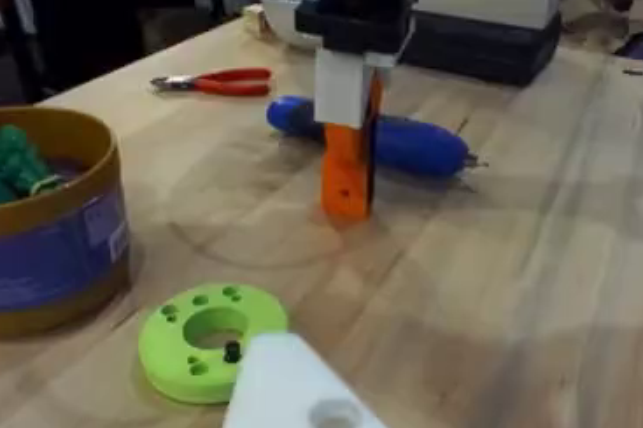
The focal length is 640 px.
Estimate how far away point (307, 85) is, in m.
0.758
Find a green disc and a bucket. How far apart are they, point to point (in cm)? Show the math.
Green disc: at (191, 370), depth ≈ 35.9 cm
Bucket: at (16, 265), depth ≈ 35.8 cm
Gap across the image ≈ 11.4 cm
Depth gap = 35.9 − 35.8 = 0.1 cm
Straight-line distance = √(gap across the image² + depth gap²) = √(11.4² + 0.1²) = 11.4 cm
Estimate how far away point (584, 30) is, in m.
1.483
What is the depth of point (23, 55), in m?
2.471
